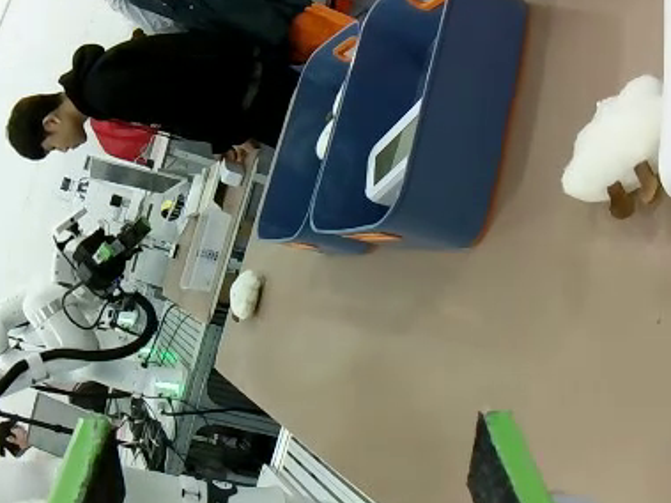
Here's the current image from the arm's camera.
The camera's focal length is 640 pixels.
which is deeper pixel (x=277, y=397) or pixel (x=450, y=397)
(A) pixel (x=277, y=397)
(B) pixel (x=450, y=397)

A

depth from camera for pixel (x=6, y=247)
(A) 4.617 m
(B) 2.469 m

A

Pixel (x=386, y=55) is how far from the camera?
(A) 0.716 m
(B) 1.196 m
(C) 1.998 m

A

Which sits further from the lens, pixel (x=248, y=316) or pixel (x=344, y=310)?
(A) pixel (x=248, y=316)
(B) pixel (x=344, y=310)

A

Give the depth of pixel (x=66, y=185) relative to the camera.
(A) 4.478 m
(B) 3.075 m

A

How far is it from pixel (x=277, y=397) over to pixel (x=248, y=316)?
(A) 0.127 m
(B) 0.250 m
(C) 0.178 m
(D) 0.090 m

B

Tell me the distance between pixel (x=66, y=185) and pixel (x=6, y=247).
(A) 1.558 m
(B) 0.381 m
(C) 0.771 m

C

